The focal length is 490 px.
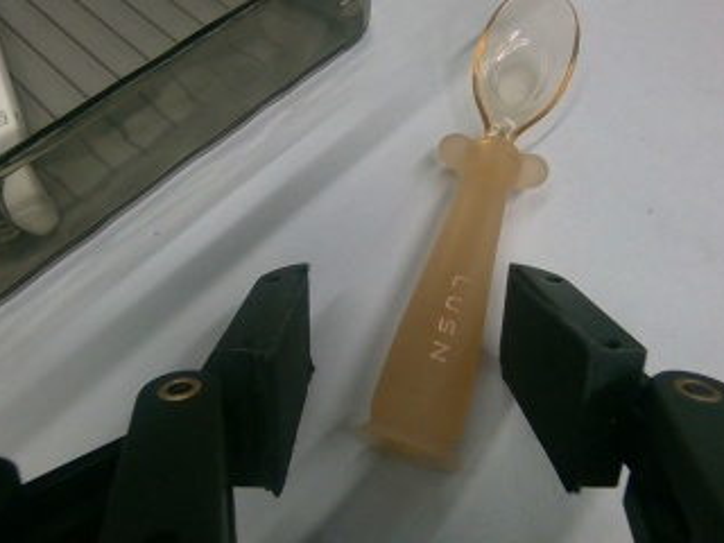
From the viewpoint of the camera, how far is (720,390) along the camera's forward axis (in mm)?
64

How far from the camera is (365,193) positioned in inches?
5.15

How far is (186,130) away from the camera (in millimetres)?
123

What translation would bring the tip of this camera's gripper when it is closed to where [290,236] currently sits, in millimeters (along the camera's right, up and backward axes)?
(-28, 16, -12)

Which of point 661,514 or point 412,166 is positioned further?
point 412,166

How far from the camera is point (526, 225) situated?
0.420 feet

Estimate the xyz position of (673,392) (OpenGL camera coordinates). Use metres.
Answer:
(0.041, -0.016, -0.063)

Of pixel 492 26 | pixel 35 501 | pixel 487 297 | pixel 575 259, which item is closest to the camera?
pixel 35 501

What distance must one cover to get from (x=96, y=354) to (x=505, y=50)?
0.14 meters

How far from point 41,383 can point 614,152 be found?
0.16m

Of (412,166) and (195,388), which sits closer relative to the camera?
(195,388)

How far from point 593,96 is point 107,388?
0.15 meters

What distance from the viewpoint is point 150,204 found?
12.8 centimetres

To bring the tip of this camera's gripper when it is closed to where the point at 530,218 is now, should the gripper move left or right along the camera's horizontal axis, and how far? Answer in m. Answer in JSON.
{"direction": "right", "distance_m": 0.034}

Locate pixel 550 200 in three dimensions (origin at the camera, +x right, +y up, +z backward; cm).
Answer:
(5.1, 1.9, -13.1)

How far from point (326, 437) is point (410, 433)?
0.062ft

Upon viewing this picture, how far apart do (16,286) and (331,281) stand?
7.4 centimetres

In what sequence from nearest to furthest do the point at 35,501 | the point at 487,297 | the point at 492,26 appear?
the point at 35,501, the point at 487,297, the point at 492,26

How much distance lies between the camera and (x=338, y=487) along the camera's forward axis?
3.99 inches

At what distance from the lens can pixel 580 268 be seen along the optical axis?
123mm

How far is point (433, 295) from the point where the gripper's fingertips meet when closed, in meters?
0.007

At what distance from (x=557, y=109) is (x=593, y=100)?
0.01m

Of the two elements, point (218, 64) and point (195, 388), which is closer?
point (195, 388)

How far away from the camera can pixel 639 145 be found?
5.48 inches

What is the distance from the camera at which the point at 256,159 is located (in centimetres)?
13.5

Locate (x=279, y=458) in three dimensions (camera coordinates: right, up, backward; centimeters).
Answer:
(-1.2, -2.6, -6.9)

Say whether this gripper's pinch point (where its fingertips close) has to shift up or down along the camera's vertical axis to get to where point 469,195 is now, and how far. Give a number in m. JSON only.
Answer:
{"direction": "up", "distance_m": 0.027}
